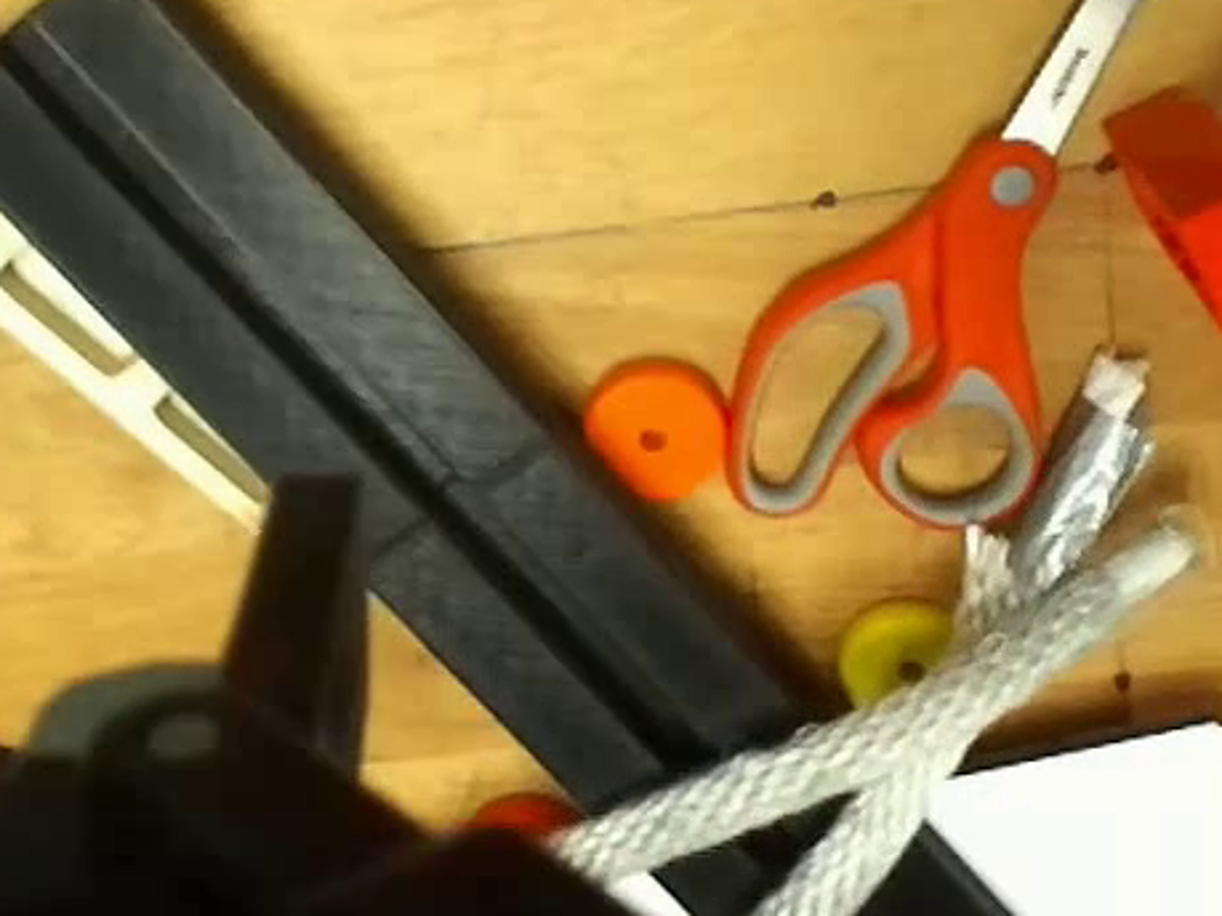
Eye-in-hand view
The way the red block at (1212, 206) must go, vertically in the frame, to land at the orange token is down.
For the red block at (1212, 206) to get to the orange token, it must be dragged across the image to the left.
